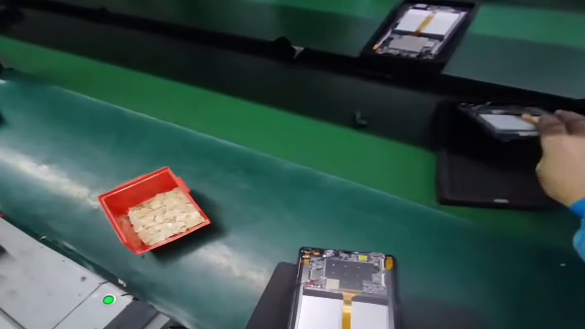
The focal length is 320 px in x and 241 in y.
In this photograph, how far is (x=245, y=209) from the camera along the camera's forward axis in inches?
18.88

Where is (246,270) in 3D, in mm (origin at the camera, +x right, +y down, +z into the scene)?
(-64, 192, 409)

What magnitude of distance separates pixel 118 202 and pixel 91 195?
0.08 m

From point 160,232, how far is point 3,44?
0.92 m

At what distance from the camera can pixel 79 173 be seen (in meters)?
0.58

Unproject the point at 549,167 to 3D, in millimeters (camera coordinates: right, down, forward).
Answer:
(276, 9, 387)

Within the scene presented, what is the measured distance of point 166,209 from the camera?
1.562 ft

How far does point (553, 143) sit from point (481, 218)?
0.453 ft

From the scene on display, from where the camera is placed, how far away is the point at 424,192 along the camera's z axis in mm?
488

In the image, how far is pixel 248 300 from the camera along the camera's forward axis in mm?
372

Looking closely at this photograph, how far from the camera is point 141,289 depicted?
0.40m

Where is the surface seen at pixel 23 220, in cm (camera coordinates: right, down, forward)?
(-47.2, 12.0, 49.7)

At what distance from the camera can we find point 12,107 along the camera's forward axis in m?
0.73

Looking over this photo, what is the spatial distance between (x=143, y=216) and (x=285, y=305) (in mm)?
292

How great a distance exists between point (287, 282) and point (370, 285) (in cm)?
10.1

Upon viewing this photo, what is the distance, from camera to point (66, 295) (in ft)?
1.44

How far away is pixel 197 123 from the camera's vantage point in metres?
0.63

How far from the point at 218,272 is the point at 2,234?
484mm
